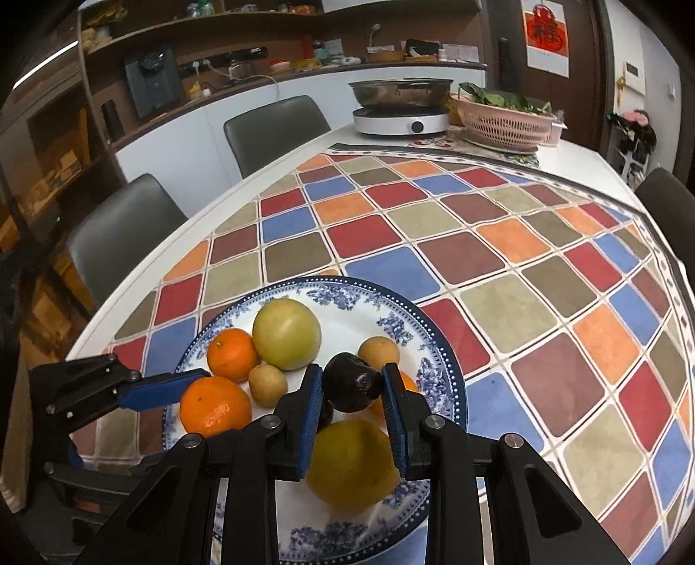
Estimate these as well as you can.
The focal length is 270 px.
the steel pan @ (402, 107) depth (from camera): 47.3 centimeters
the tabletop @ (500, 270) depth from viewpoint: 22.3 centimeters
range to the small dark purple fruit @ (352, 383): 10.9 centimeters
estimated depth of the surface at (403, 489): 11.5 centimeters
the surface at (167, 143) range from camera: 65.0 centimeters
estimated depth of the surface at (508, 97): 44.6 centimeters
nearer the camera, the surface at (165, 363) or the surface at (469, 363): the surface at (469, 363)
